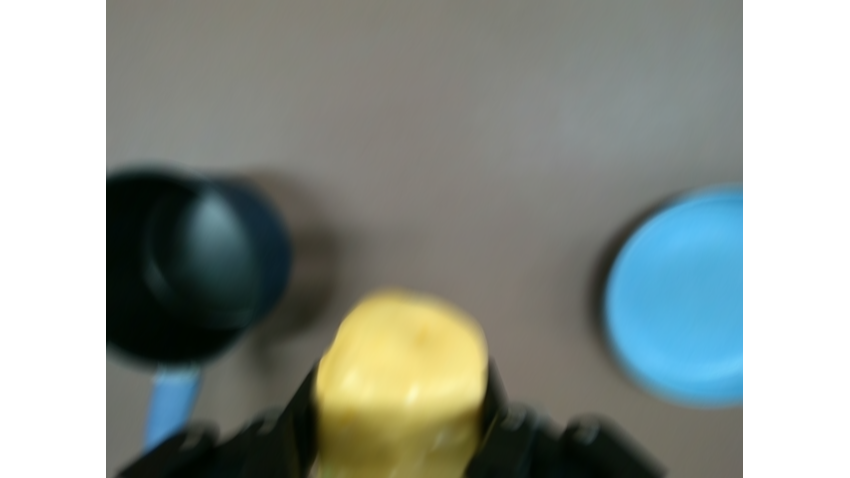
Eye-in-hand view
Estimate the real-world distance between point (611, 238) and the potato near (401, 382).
About 30.7 cm, straight-line.
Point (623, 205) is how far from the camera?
Roughly 35.6 cm.
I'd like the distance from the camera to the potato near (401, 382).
About 11.8 cm.
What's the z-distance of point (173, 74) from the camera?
Somewhere near 36.1 cm.
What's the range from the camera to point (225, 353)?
Depth: 32.3 cm.
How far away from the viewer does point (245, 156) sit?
I'd estimate 37.0 cm.
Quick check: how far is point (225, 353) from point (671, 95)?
Approximately 44.8 cm.
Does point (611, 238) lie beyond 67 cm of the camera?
no
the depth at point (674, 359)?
About 36.8 cm.
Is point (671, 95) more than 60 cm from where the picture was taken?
no
